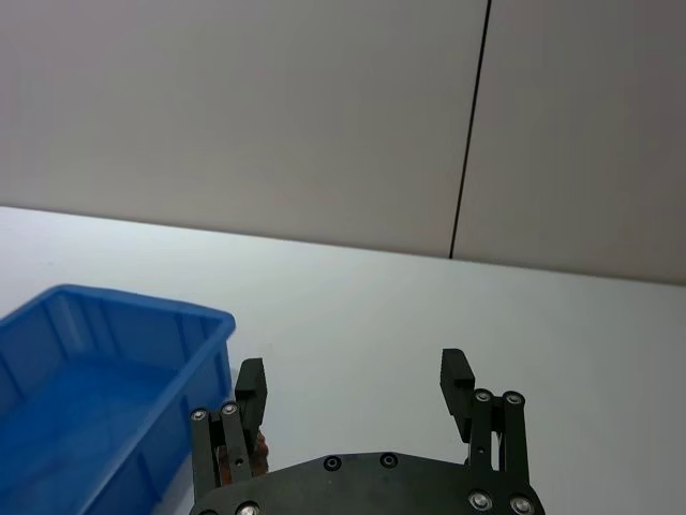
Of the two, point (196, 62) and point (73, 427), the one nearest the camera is point (73, 427).
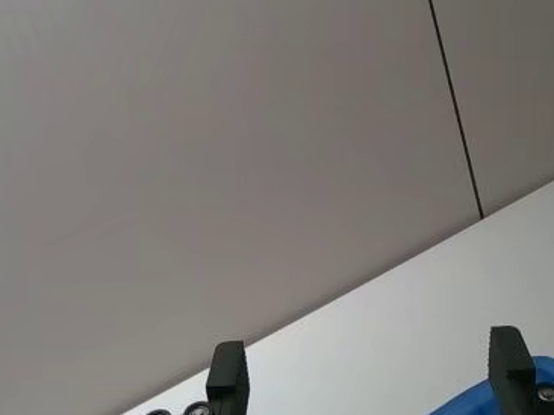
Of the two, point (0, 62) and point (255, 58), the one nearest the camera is point (0, 62).
